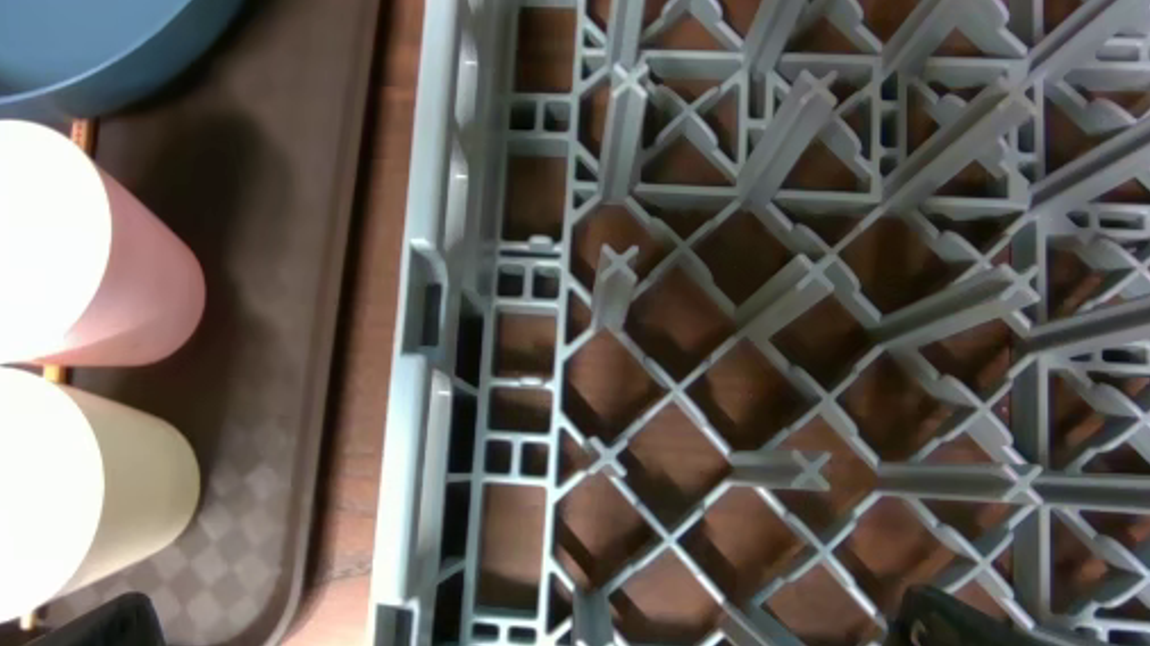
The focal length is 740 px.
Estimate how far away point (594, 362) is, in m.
0.290
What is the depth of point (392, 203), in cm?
30.7
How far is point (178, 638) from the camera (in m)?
0.290
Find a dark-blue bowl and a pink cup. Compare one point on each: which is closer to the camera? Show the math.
Dark-blue bowl: at (1, 46), depth ≈ 32.4 cm
Pink cup: at (42, 274), depth ≈ 22.3 cm
Depths: 22.3 < 32.4
Closer to the camera: pink cup
